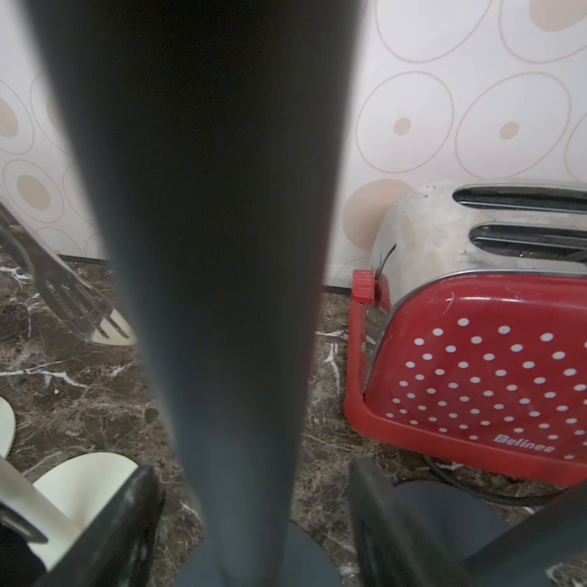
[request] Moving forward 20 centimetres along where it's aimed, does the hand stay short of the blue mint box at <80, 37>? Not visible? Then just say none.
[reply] none
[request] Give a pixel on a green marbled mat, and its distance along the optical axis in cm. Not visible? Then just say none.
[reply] none
